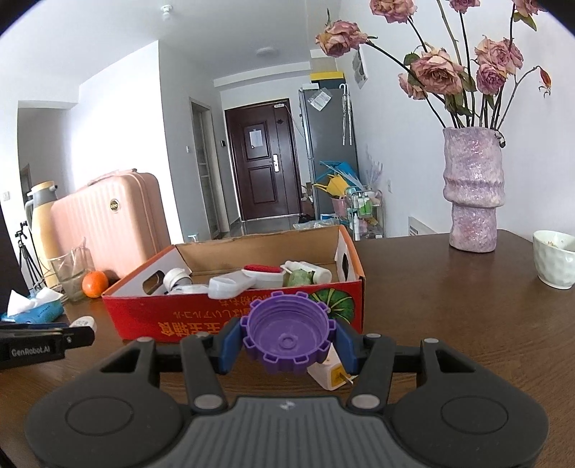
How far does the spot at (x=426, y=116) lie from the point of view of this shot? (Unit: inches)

36.5 inches

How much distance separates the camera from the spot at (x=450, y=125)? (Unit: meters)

0.755 meters

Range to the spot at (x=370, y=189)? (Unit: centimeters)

217.0 centimeters

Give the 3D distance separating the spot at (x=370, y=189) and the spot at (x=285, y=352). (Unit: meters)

2.257 meters

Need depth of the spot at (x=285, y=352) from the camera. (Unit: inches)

5.0 inches

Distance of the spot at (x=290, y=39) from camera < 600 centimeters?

yes

